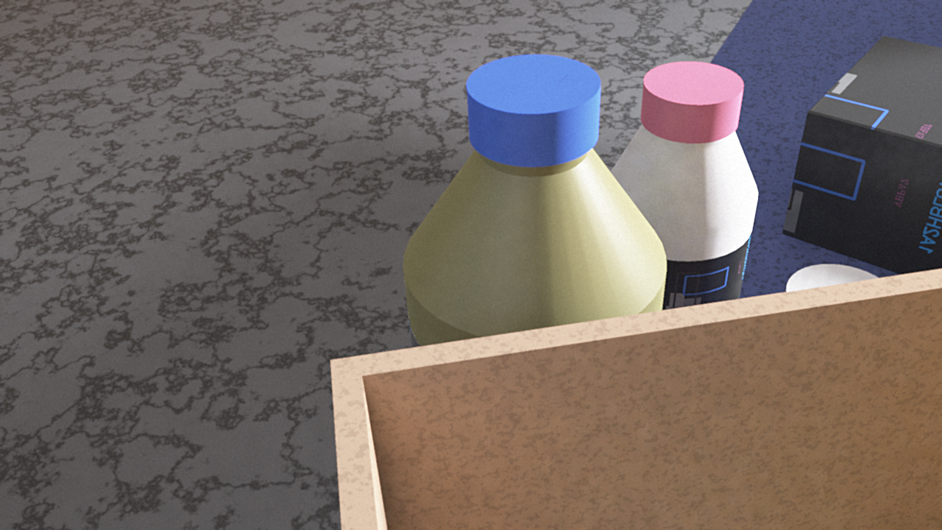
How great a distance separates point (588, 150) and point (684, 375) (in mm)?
55

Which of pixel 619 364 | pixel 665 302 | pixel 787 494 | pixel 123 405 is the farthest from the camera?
pixel 123 405

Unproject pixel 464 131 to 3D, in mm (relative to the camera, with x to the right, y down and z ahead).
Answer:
(-13, -288, 1892)

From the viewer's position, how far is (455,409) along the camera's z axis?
190 mm

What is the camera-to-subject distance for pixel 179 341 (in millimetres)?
1386

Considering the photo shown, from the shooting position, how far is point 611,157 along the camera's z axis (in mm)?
1777

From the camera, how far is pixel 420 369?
182 mm

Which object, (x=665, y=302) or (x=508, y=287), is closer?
(x=508, y=287)

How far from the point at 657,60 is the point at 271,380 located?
4.264 feet

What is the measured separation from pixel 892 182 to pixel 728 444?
20.6 cm

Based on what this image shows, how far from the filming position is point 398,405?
18.7 cm

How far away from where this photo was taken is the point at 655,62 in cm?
212.5

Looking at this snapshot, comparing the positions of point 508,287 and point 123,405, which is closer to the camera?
point 508,287

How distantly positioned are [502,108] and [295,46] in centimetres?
222.9

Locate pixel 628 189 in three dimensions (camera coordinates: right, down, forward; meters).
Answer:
(0.050, -0.024, 0.282)

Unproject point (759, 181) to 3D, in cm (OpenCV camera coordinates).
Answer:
(14.9, -4.3, 45.2)

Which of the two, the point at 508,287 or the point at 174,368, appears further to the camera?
the point at 174,368

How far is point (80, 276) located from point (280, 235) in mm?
349

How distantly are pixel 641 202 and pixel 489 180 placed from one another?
0.092m

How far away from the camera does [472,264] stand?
0.665 feet

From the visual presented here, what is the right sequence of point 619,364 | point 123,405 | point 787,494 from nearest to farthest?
point 619,364, point 787,494, point 123,405

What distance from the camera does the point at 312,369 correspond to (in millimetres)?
1323

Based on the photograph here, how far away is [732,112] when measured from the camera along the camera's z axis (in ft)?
0.866
